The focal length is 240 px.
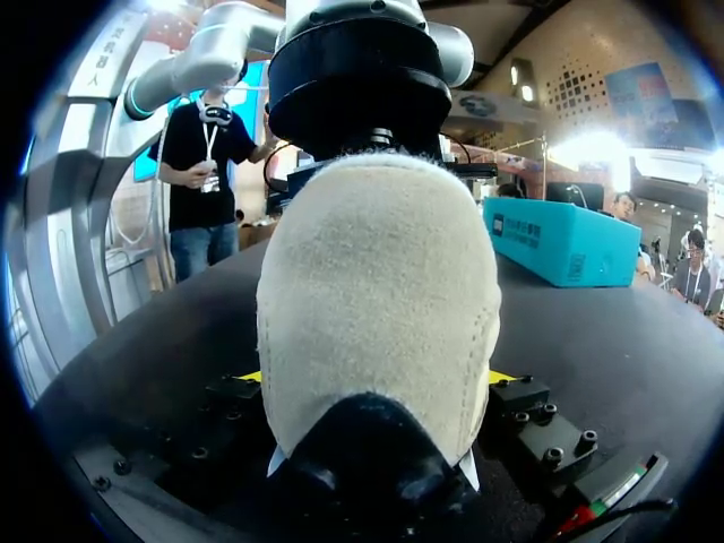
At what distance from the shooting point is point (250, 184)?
3295 mm

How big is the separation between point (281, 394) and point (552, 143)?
6.850 m

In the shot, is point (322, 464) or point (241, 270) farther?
point (241, 270)

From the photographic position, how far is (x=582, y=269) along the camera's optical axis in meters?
0.304

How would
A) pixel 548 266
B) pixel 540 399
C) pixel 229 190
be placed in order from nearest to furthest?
pixel 540 399, pixel 548 266, pixel 229 190

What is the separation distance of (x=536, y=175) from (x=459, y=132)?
240.2 centimetres

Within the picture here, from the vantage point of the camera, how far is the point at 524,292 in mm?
308

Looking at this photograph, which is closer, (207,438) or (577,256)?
(207,438)

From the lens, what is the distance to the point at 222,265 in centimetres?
40.7

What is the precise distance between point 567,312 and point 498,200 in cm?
38.7

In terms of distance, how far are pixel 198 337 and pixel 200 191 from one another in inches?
35.67

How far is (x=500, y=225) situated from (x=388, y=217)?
0.577 meters

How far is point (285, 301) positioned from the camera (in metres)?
0.053

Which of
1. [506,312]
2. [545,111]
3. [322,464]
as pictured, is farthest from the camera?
[545,111]

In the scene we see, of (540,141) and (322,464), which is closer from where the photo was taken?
(322,464)

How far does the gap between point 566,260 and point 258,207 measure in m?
4.182

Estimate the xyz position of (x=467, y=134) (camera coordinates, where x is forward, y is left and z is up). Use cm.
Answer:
(533.4, -245.7, 396.1)

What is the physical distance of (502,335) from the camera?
0.205 metres

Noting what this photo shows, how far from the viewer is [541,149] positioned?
14.165 feet

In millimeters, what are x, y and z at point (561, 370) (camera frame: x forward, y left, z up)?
(144, -153, -77)

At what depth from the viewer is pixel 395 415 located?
0.148 feet

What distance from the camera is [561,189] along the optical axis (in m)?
4.314

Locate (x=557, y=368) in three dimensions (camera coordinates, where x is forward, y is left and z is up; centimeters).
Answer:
(14.9, -15.1, -7.6)
